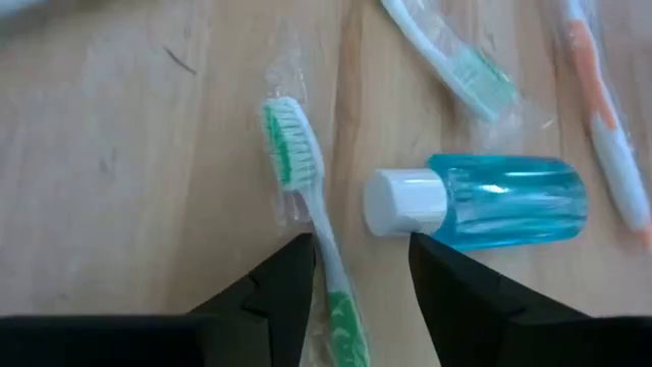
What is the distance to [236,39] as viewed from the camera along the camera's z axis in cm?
9.9

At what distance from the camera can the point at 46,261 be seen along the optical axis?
0.078 m

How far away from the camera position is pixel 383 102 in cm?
11.2

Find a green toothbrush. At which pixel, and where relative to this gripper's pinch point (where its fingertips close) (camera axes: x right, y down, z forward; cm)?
[306, 194], offset (-1.7, -1.7, -1.2)

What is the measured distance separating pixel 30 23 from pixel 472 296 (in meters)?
0.123

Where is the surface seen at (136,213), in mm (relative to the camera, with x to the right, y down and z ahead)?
(-50, 7, 86)

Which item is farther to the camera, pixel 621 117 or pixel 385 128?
pixel 621 117

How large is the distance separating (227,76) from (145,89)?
2.2 centimetres

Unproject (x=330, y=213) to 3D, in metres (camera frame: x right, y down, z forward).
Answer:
(0.001, 0.008, 0.100)

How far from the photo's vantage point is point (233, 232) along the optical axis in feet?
0.304

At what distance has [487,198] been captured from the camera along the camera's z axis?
104 millimetres

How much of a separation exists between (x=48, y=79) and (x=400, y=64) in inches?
4.06

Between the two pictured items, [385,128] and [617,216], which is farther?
[617,216]

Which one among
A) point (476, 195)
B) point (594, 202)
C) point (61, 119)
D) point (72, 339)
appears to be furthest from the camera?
point (594, 202)

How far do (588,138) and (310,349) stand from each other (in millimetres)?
148

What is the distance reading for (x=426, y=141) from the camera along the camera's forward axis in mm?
116

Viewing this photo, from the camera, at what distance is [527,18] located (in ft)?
0.462

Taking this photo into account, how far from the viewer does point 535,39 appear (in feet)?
0.461
